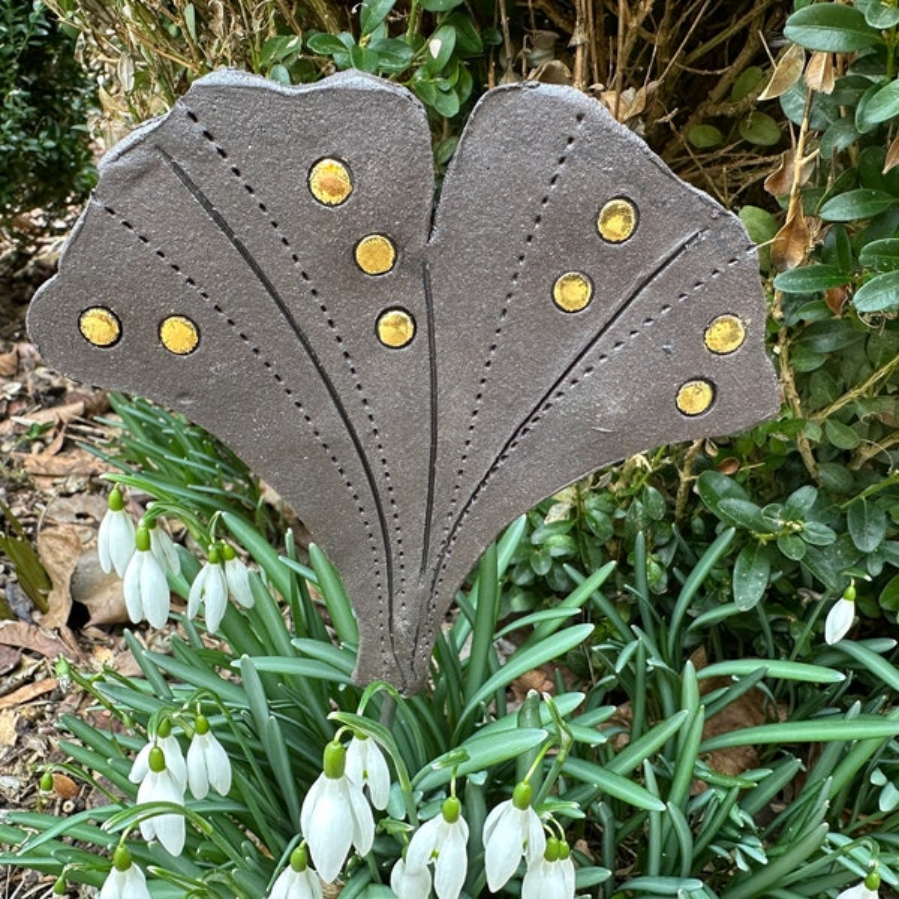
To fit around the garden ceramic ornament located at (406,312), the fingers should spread 15 centimetres.
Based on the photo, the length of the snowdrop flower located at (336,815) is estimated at 3 centimetres.
